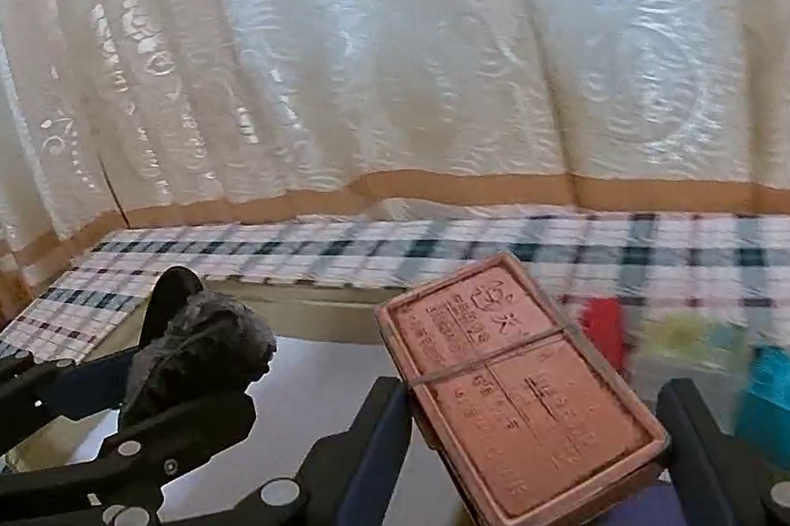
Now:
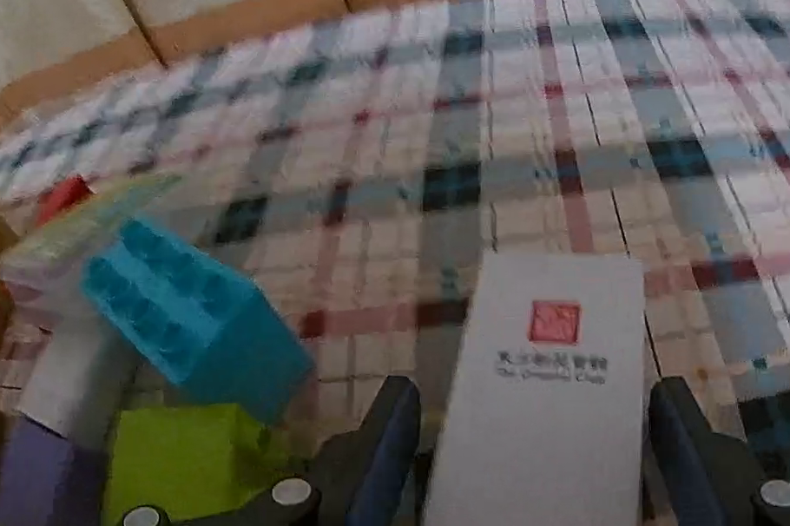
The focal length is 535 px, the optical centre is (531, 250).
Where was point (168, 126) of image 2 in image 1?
[635, 271]
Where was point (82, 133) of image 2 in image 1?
[516, 249]
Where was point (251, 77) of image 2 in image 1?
[699, 248]
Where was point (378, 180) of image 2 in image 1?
out of view
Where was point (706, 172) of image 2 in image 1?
out of view
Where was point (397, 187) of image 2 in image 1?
out of view
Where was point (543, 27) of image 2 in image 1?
out of view
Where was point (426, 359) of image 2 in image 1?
out of view
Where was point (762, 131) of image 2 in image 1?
out of view
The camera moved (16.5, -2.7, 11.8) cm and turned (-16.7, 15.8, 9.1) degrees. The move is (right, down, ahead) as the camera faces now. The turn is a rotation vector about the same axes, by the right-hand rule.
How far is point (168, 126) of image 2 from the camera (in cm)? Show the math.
Same point in image 1: (635, 271)
Lens distortion: too large to triangulate
Estimated depth ~ 24.0 cm
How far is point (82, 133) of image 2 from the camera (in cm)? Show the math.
Same point in image 1: (516, 249)
Lens distortion: too large to triangulate
Estimated depth ~ 25.4 cm
